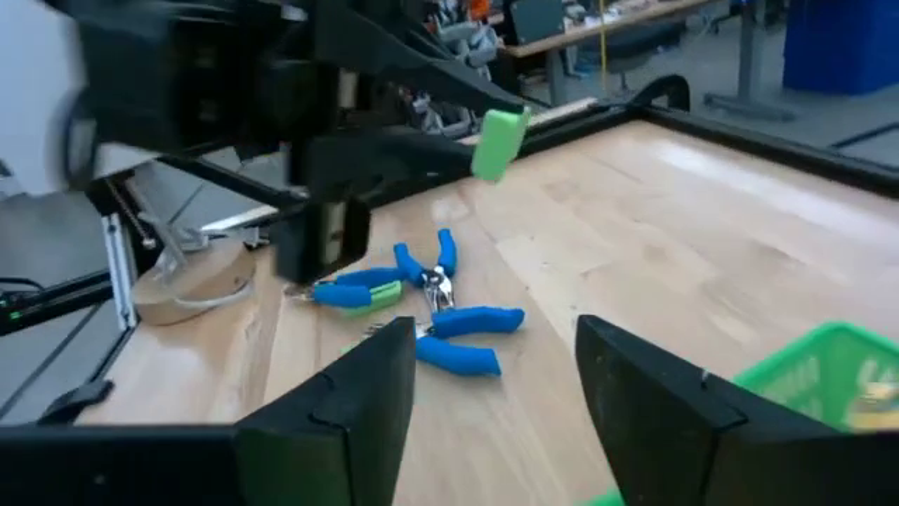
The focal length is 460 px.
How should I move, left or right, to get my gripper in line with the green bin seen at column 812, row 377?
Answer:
right
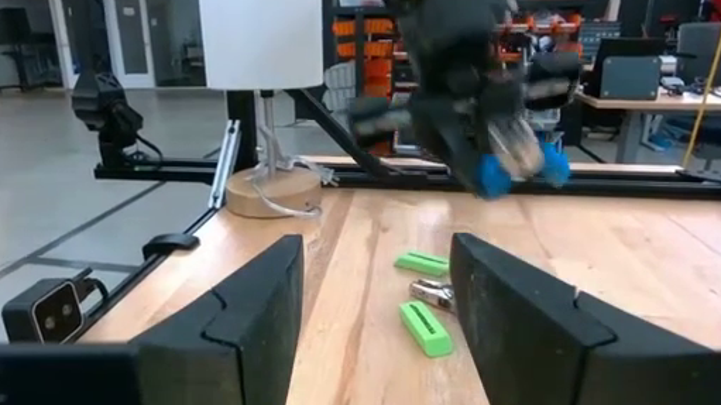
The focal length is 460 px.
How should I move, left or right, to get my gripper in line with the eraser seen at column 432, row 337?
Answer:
right
